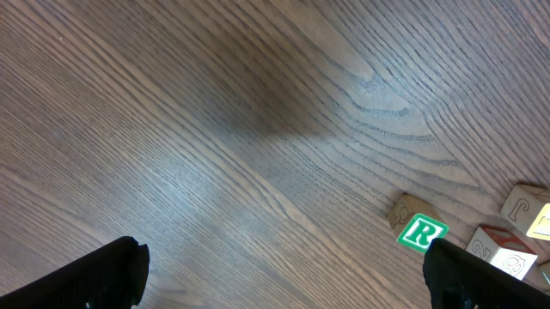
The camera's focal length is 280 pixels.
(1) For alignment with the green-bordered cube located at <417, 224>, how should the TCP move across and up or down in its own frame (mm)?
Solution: 109 millimeters to the right, 68 millimeters down.
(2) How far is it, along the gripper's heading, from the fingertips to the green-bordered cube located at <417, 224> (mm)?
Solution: 97 millimeters.
